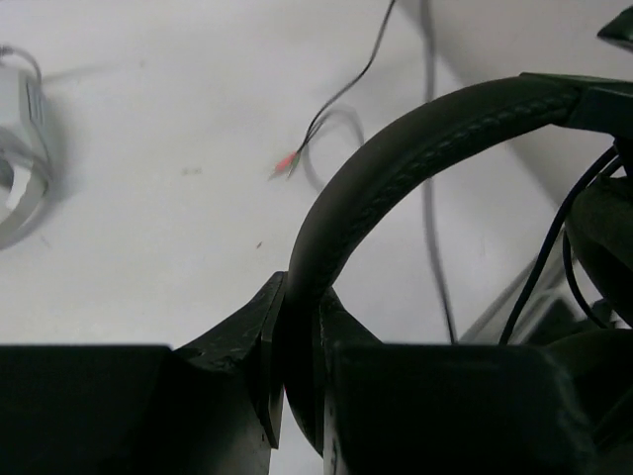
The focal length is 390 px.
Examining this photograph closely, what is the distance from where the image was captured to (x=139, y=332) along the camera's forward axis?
15.82 inches

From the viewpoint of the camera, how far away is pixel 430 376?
0.036 meters

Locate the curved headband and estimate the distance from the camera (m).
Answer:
[425, 140], 0.088 m

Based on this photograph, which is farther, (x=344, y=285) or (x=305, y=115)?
(x=305, y=115)

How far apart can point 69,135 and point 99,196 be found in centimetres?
8.4

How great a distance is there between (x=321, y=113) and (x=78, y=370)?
23.65 inches

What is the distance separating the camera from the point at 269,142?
0.544m

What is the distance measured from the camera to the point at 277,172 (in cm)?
53.2

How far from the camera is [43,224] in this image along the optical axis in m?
0.403

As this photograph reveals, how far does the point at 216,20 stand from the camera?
0.586m

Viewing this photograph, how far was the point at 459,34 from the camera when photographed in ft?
2.466

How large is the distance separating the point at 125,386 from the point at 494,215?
27.93 inches

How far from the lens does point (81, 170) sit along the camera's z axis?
43.6cm

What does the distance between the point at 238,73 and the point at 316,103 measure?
124 millimetres

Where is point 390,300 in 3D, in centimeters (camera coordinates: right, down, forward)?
(10.0, 8.0, 52.8)

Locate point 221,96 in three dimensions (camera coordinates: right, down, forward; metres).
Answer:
(-0.134, -0.202, 0.541)

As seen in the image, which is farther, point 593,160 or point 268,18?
point 593,160

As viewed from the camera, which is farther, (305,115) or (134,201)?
(305,115)
